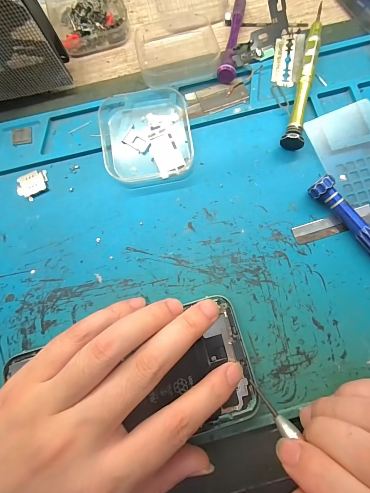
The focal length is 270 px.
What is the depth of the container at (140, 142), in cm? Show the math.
Edge pixels: (148, 89), (148, 184)
Actual span parallel to the image plane ≈ 7.0 cm
Span in the image = 184 − 89 = 95 px
Depth = focal length × actual span / span in the image = 270 × 7.0 / 95 = 19.9 cm
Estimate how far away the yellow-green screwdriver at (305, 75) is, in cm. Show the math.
Edge pixels: (320, 2), (296, 150)
Actual span parallel to the image plane ≈ 11.4 cm
Span in the image = √((320 − 296)² + (150 − 2)²) = 150 px
Depth = focal length × actual span / span in the image = 270 × 11.4 / 150 = 20.5 cm
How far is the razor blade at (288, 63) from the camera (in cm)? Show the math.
Edge pixels: (291, 34), (284, 87)
Actual span parallel to the image plane ≈ 4.2 cm
Span in the image = √((291 − 284)² + (87 − 34)²) = 53 px
Depth = focal length × actual span / span in the image = 270 × 4.2 / 53 = 21.4 cm
